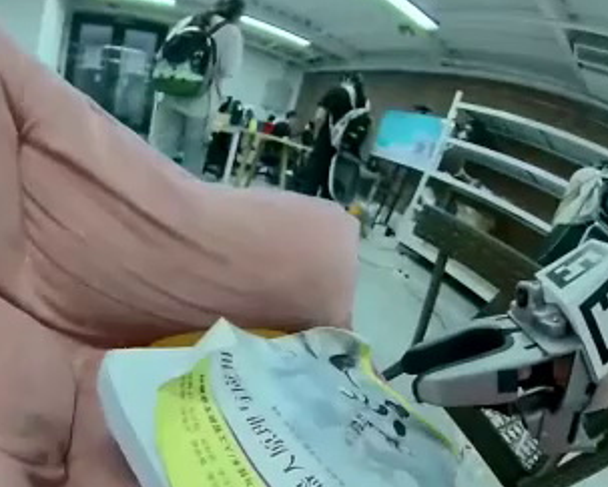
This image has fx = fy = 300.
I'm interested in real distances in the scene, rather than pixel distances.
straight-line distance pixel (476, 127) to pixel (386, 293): 2.40 m
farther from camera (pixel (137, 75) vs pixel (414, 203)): pixel (137, 75)
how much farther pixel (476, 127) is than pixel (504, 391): 3.20 m
